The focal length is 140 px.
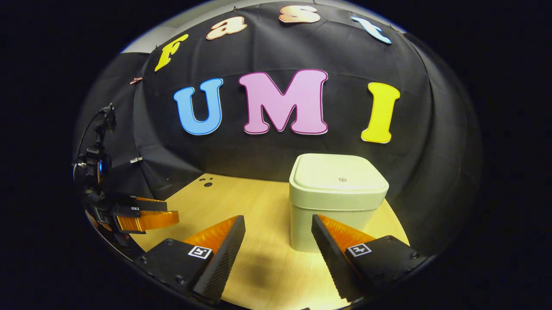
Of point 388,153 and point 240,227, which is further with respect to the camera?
point 388,153

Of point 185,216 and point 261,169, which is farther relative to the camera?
point 261,169

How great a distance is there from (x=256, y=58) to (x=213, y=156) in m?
0.60

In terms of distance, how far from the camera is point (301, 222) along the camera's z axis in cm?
25.3

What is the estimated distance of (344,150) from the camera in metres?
0.54

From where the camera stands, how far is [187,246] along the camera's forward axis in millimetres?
60

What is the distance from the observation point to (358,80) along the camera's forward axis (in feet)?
1.20

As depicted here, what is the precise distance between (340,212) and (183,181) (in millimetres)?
958

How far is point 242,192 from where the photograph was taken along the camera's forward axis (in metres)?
0.66

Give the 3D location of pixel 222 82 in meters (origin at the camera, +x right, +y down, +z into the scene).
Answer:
(-0.229, -0.375, 0.474)

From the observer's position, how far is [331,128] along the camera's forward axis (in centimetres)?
50.1

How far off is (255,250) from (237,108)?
60.2cm

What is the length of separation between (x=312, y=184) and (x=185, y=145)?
77.0 cm

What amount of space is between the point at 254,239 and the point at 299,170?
0.32m

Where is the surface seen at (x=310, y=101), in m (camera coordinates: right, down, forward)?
(0.126, -0.244, 0.460)

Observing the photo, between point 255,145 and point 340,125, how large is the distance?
380 millimetres

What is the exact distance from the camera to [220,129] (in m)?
0.60

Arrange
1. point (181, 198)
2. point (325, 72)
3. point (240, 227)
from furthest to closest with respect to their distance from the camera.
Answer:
point (181, 198), point (325, 72), point (240, 227)

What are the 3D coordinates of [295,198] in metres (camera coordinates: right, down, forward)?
(0.034, 0.077, 0.236)

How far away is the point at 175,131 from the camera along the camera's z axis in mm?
633

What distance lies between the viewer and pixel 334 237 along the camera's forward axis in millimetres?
89

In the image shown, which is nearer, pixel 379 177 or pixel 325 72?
pixel 379 177

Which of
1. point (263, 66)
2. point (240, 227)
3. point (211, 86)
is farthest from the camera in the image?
point (211, 86)
